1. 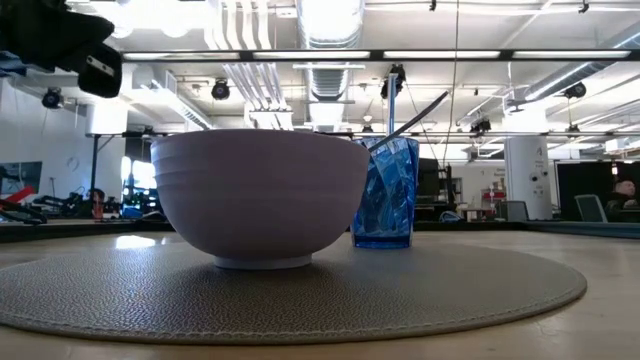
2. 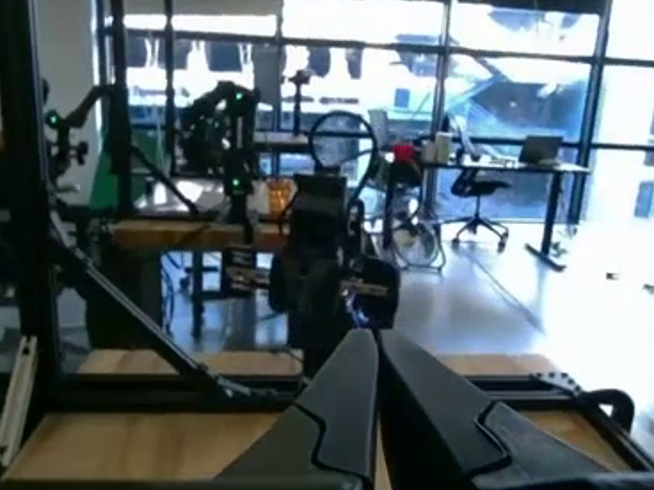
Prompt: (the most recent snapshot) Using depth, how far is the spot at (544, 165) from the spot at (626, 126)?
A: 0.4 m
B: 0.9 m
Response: B

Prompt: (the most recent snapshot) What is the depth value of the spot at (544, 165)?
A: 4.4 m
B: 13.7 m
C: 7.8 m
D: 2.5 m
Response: A

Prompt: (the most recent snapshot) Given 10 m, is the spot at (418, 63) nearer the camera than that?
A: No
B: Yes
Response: B

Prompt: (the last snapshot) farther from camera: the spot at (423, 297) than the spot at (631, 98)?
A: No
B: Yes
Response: A

